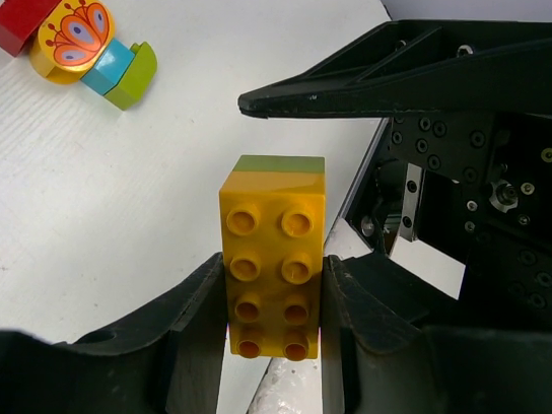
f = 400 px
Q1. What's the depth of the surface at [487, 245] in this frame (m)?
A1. 0.155 m.

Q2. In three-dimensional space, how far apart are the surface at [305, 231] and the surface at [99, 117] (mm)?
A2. Straight line: 266 mm.

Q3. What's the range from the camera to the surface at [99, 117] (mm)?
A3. Approximately 321 mm.

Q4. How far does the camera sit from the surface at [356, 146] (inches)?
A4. Approximately 21.7 in.

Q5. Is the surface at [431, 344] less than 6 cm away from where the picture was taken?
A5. yes

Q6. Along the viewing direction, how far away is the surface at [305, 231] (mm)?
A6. It's roughly 115 mm from the lens.

